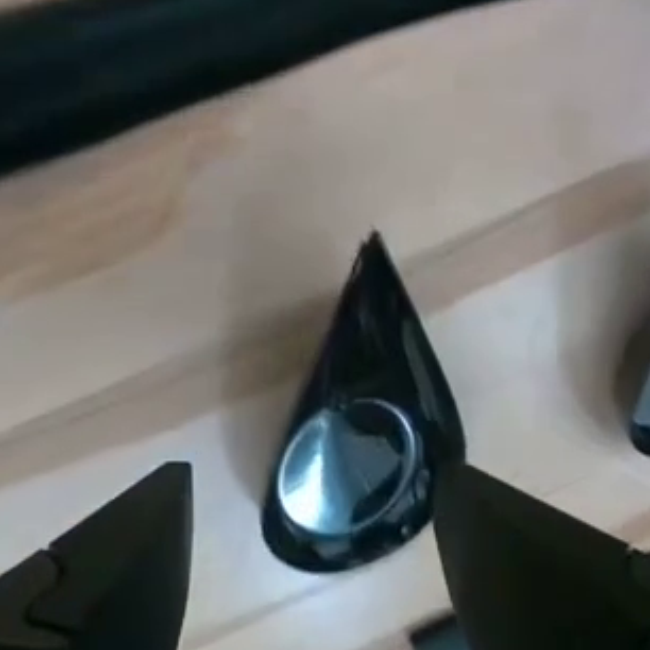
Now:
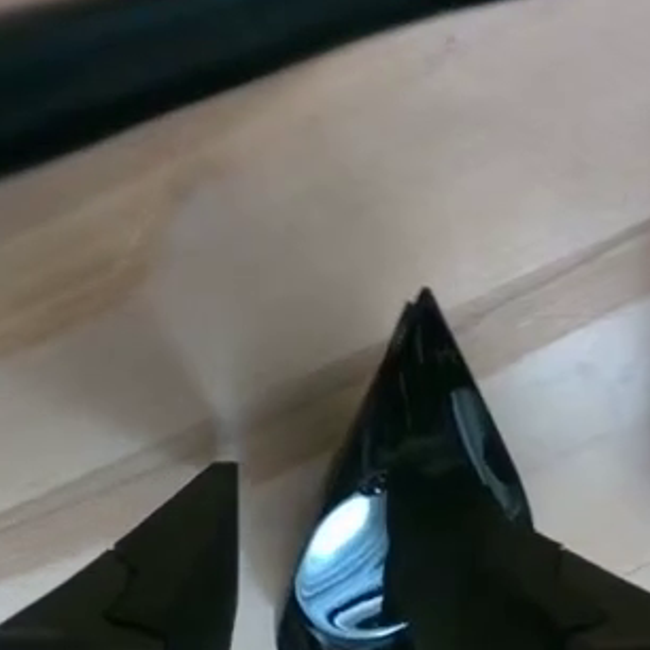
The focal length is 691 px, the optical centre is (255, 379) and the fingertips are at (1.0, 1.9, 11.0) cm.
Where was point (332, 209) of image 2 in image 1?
[314, 175]
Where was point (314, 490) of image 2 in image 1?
[293, 406]
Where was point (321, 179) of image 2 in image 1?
[307, 151]
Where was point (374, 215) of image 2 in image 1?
[346, 181]
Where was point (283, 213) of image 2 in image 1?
[277, 176]
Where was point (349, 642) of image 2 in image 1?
[319, 536]
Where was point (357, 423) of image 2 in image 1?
[321, 353]
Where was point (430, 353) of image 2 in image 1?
[382, 295]
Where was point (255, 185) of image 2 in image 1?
[258, 153]
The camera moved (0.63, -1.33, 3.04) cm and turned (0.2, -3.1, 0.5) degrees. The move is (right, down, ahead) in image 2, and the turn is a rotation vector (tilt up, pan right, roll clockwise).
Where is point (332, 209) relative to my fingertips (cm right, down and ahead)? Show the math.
Same point in image 1: (314, 175)
Lens distortion: small
Without the rotation = (314, 175) rotated by (-0.2, 3.1, -0.5) degrees = (350, 176)
Disparity in y = 176 - 209 = -33 px
Pixels from centre = 176 - 379 = -203 px
Depth = (focal length * move down - pixels from centre * move ahead) / disparity = (691 * (-1.33) - (-203) * 3.04) / (-33) = (-919.03 - (-617.12)) / (-33) = -301.91 / (-33) = 9.1 cm
Right of the camera = (x - centre x) * depth / focal length = (332 - 255) * 9.1 / 691 = 1.0 cm
Down from the camera = (y - centre y) * depth / focal length = (209 - 379) * 9.1 / 691 = -2.2 cm
From the fingertips = (right, down, depth) - fingertips = (1.0, -2.2, 9.1) - (1.0, 1.9, 11.0) = (0.0, -4.1, -1.9) cm
Is that point where the fingertips would close? no
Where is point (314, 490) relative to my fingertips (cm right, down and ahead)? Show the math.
Same point in image 1: (293, 406)
Lens distortion: small
Without the rotation = (293, 406) rotated by (-0.2, 3.1, -0.5) degrees = (331, 408)
Disparity in y = 408 - 490 = -82 px
Pixels from centre = 408 - 379 = 29 px
Depth = (focal length * move down - pixels from centre * move ahead) / disparity = (691 * (-1.33) - 29 * 3.04) / (-82) = (-919.03 - 88.16) / (-82) = -1007.19 / (-82) = 12.3 cm
Right of the camera = (x - centre x) * depth / focal length = (314 - 255) * 12.3 / 691 = 1.1 cm
Down from the camera = (y - centre y) * depth / focal length = (490 - 379) * 12.3 / 691 = 2.0 cm
From the fingertips = (right, down, depth) - fingertips = (1.1, 2.0, 12.3) - (1.0, 1.9, 11.0) = (0.1, 0.1, 1.3) cm
Is that point where the fingertips would close? maybe
